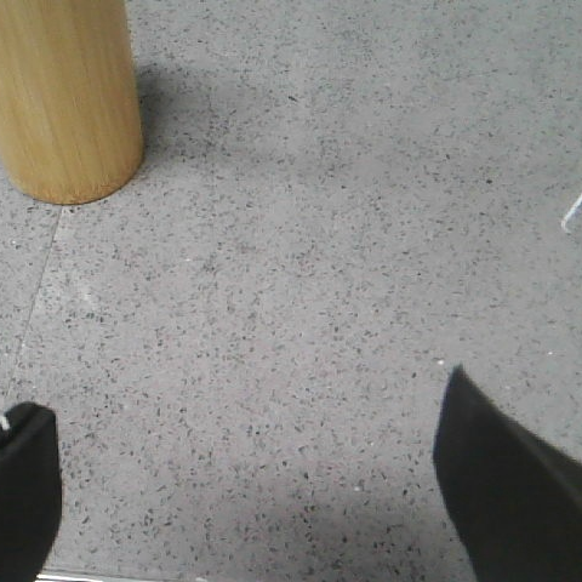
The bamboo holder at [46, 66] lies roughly 196 millimeters from the fingertips.
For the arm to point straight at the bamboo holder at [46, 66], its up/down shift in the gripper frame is 65 millimeters up.
